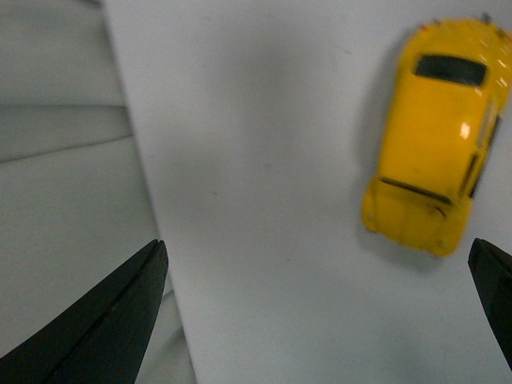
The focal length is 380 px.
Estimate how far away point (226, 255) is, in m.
0.26
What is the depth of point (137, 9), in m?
0.25
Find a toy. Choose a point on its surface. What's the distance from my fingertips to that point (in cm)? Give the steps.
Where the fingertips would meet: at (311, 242), depth ≈ 10.2 cm
Toy: at (457, 64), depth ≈ 13.9 cm
Forward = object depth - fingertip depth = 13.9 - 10.2 = 3.7 cm
Right of the fingertips ≈ 5.8 cm
Down from the fingertips ≈ -5.8 cm
Straight-line distance = √(forward² + right² + down²) = √(3.7² + 5.8² + (-5.8)²) = 9.0 cm
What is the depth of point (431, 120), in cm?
14.4
